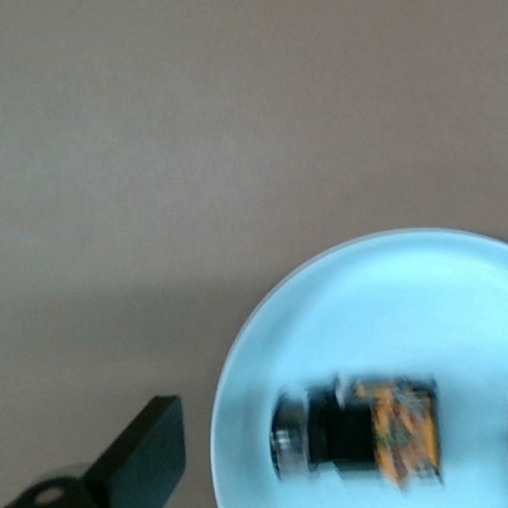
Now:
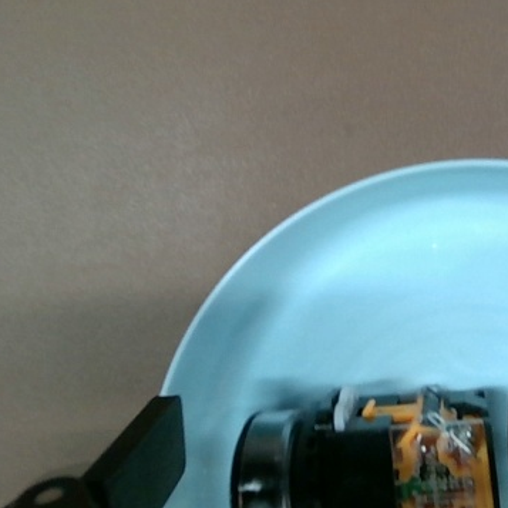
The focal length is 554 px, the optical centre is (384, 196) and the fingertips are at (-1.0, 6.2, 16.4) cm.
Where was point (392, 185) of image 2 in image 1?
[377, 243]
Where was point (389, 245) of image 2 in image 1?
[375, 279]
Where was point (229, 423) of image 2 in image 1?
[268, 393]
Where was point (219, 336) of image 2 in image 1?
[262, 335]
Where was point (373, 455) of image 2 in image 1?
[361, 420]
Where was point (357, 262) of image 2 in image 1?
[354, 290]
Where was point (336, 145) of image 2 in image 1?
[339, 208]
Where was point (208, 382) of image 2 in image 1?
[254, 363]
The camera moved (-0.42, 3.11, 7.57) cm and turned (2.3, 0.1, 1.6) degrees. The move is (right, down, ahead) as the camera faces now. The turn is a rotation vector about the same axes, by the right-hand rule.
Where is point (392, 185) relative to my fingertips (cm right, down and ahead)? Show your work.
Same point in image 1: (377, 243)
Lens distortion: small
With the camera's turn undone = (377, 243) rotated by (-2.3, -0.1, -1.6) degrees = (378, 266)
Shift in y = 266 - 185 = 81 px
Pixels from centre = 266 - 196 = 70 px
Depth = (focal length * move down - pixels from centre * move ahead) / shift = (554 * 3.11 - 70 * 7.57) / 81 = (1722.94 - 529.9) / 81 = 1193.04 / 81 = 14.7 cm
Right of the camera = (x - centre x) * depth / focal length = (392 - 384) * 14.7 / 554 = 0.2 cm
Down from the camera = (y - centre y) * depth / focal length = (185 - 196) * 14.7 / 554 = -0.3 cm
Offset = (right, down, depth) - fingertips = (0.2, -0.3, 14.7) - (-1.0, 6.2, 16.4) = (1.2, -6.5, -1.7) cm
Is that point where the fingertips would close? no
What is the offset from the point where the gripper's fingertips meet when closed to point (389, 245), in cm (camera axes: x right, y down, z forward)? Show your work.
Same point in image 1: (375, 279)
Lens distortion: small
With the camera's turn undone = (375, 279) rotated by (-2.3, -0.1, -1.6) degrees = (377, 302)
Shift in y = 302 - 245 = 57 px
Pixels from centre = 302 - 196 = 106 px
Depth = (focal length * move down - pixels from centre * move ahead) / shift = (554 * 3.11 - 106 * 7.57) / 57 = (1722.94 - 802.42) / 57 = 920.52 / 57 = 16.1 cm
Right of the camera = (x - centre x) * depth / focal length = (389 - 384) * 16.1 / 554 = 0.1 cm
Down from the camera = (y - centre y) * depth / focal length = (245 - 196) * 16.1 / 554 = 1.4 cm
Offset = (right, down, depth) - fingertips = (0.1, 1.4, 16.1) - (-1.0, 6.2, 16.4) = (1.1, -4.8, -0.3) cm
Is that point where the fingertips would close? no
